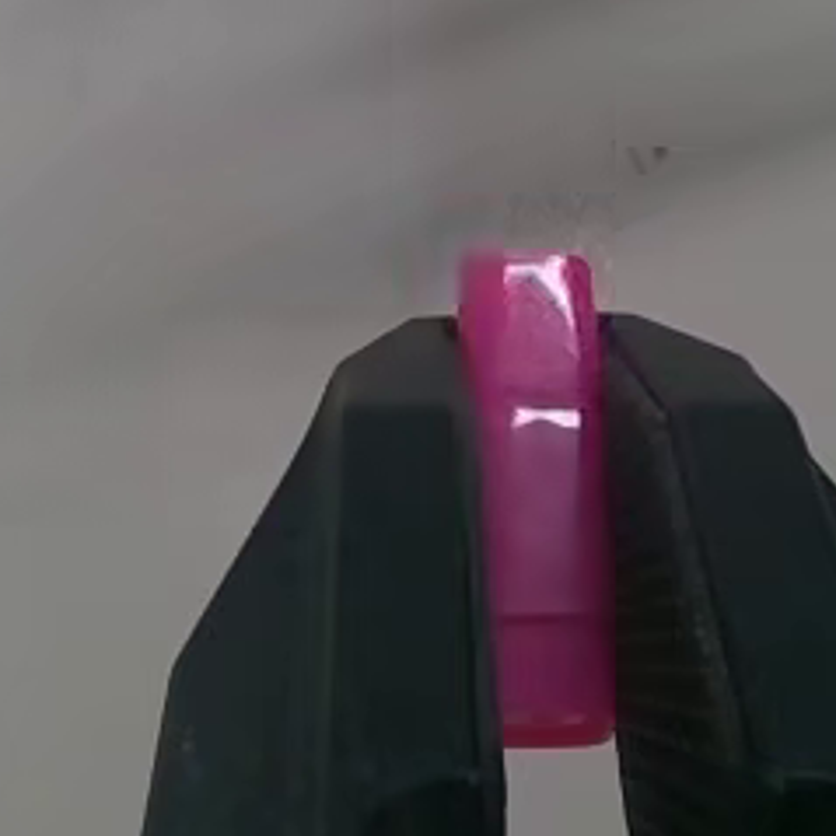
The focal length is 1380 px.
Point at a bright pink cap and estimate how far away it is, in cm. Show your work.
Location: (533, 463)
Edge pixels: (521, 256), (572, 746)
Size in the image = sqrt((572 - 521)**2 + (746 - 256)**2) = 493 px
Real size ~ 3.1 cm
Depth = focal length * real size / size in the image = 1380 * 3.1 / 493 = 8.7 cm
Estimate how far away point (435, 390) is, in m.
0.082
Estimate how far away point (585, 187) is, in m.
0.210
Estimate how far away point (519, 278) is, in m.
0.093
